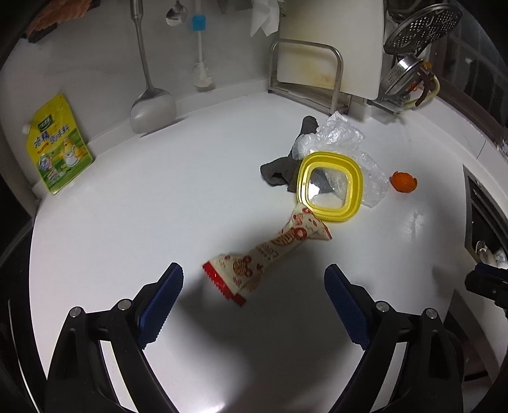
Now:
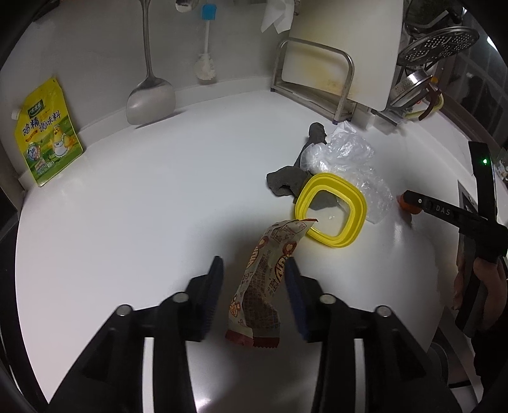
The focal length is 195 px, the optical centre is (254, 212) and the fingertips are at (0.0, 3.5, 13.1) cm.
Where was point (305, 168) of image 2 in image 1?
[297, 158]
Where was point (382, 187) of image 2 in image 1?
[376, 172]
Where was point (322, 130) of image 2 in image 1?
[314, 122]
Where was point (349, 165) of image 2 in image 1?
[339, 151]
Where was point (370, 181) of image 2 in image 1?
[363, 166]
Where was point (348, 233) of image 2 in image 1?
[349, 207]
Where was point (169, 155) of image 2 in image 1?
[172, 157]
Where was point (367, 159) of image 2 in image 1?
[357, 143]
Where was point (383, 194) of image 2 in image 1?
[378, 178]
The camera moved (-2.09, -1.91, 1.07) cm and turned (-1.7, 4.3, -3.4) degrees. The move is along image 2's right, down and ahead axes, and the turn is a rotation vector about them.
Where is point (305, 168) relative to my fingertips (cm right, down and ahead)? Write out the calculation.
In image 1: (297, 158)
Lens distortion: small
Without the rotation = (297, 158) rotated by (1.7, -4.3, 3.4) degrees = (285, 155)
Shift in x = 285 − 305 = -20 px
Pixels from centre = 285 − 254 = 31 px
Depth = (focal length × move right − pixels from centre × move ahead) ÷ shift = (195 × (-2.09) − 31 × 1.07) ÷ (-20) = (-407.55 − 33.17) ÷ (-20) = -440.72 ÷ (-20) = 22.0 cm
Right of the camera ≈ 6.1 cm
Down from the camera ≈ -5.2 cm
From the fingertips = (right, down, depth) − fingertips = (6.1, -5.2, 22.0) − (0.0, 3.5, 13.1) = (6.1, -8.7, 8.9) cm
Would the fingertips close on that exact spot? no
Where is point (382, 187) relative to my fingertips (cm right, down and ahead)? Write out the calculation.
In image 1: (376, 172)
Lens distortion: noticeable, but triangulation still works here
Without the rotation = (376, 172) rotated by (1.7, -4.3, 3.4) degrees = (359, 174)
Shift in x = 359 − 382 = -23 px
Pixels from centre = 359 − 254 = 105 px
Depth = (focal length × move right − pixels from centre × move ahead) ÷ shift = (195 × (-2.09) − 105 × 1.07) ÷ (-23) = (-407.55 − 112.35) ÷ (-23) = -519.9 ÷ (-23) = 22.6 cm
Right of the camera ≈ 17.8 cm
Down from the camera ≈ -3.4 cm
From the fingertips = (right, down, depth) − fingertips = (17.8, -3.4, 22.6) − (0.0, 3.5, 13.1) = (17.8, -6.9, 9.5) cm
Would the fingertips close on that exact spot? no
